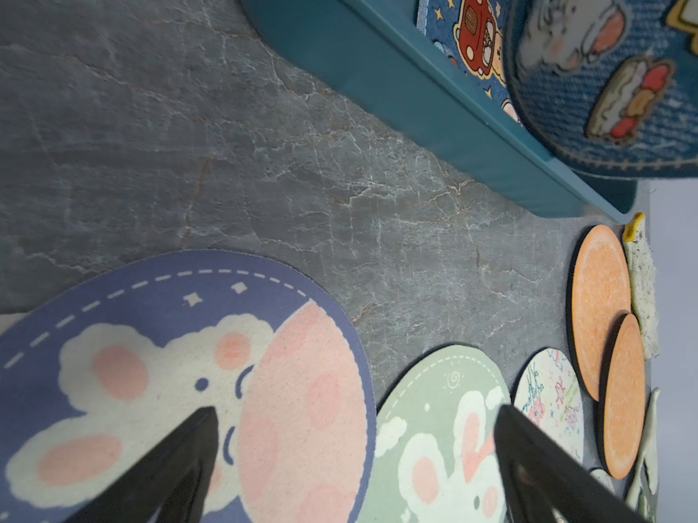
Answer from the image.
How much distance separates the camera from the spot at pixel <288, 332>?
=> Roughly 14.9 cm.
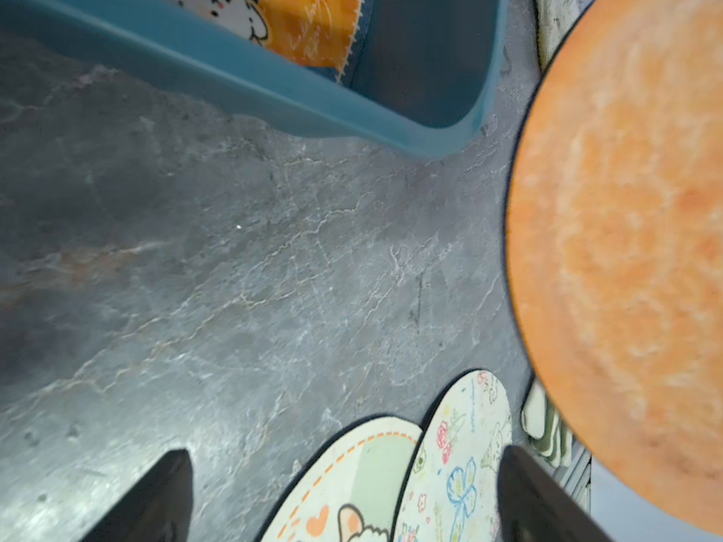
How much distance separates the camera from the spot at pixel <276, 268>?
=> Roughly 16.6 cm.
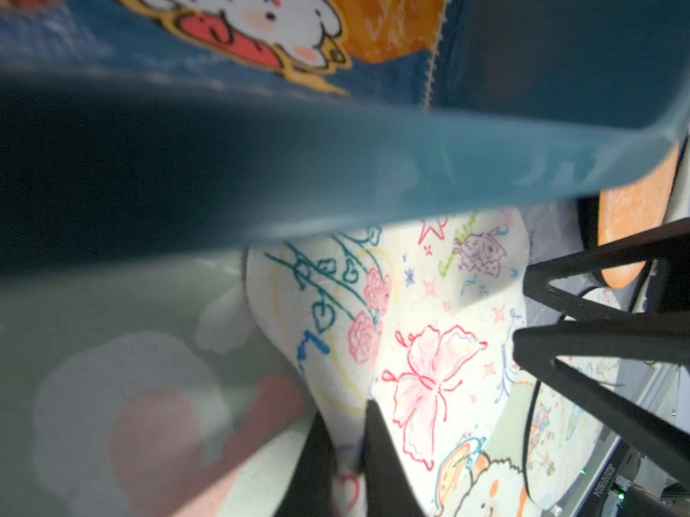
How much distance separates the camera from the spot at pixel <641, 200>?
=> Roughly 24.4 cm.
